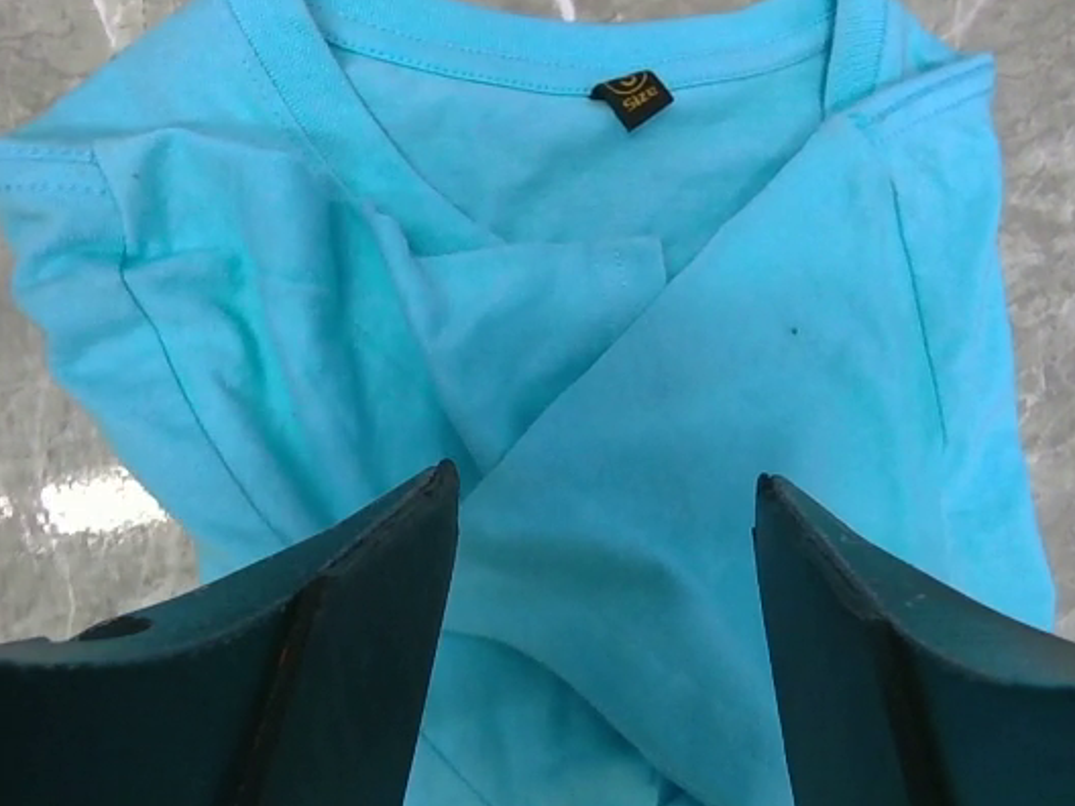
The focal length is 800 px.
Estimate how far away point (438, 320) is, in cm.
20.2
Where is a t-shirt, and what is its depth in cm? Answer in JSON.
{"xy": [343, 241], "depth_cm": 19.6}
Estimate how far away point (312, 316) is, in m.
0.187
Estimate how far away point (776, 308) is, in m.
0.239
